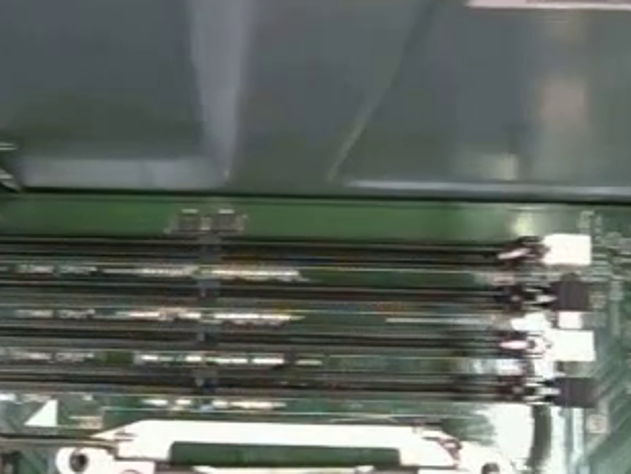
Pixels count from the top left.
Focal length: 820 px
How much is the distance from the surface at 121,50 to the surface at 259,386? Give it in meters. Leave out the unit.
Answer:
0.098
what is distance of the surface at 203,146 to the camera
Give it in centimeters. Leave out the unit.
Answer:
16.1
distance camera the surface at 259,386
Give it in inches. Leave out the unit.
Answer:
7.4
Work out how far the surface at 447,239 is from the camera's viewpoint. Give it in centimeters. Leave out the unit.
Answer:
19.7
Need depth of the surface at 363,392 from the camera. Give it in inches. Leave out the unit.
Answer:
7.5
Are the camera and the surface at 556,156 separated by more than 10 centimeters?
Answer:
Yes.
